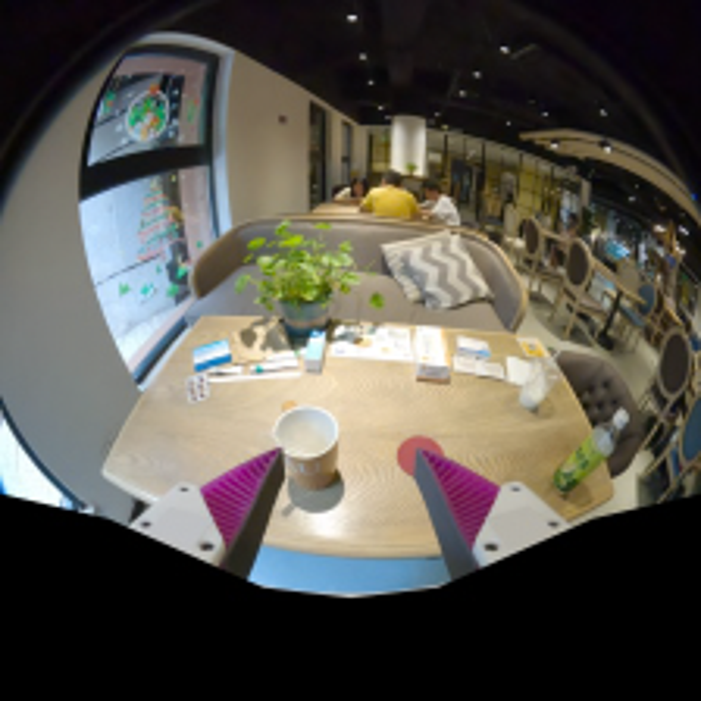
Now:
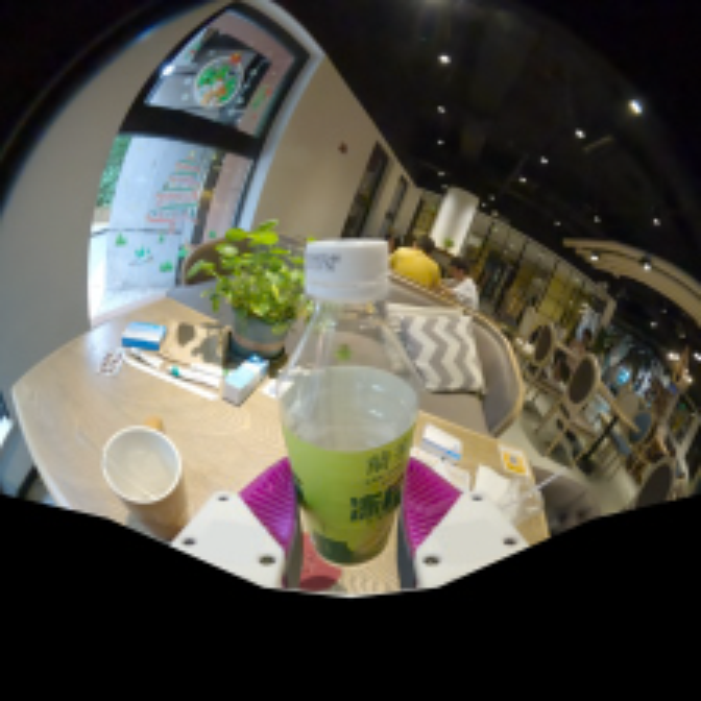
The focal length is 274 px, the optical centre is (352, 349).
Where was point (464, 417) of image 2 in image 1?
[483, 322]
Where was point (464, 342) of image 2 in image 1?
[460, 258]
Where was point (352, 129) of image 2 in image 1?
[284, 100]
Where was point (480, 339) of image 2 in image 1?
[473, 251]
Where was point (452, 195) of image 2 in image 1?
[398, 123]
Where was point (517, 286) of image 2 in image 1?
[490, 186]
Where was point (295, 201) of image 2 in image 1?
[259, 183]
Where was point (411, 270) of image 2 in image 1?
[389, 207]
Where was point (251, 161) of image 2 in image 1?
[207, 166]
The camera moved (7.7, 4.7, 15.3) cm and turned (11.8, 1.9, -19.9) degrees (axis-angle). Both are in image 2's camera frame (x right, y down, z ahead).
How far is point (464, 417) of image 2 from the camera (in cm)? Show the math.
In image 1: (483, 322)
Lens distortion: too large to triangulate
Depth by eye: about 109.4 cm
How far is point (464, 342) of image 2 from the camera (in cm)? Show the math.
In image 1: (460, 258)
Lens distortion: too large to triangulate
Depth by eye: about 128.0 cm
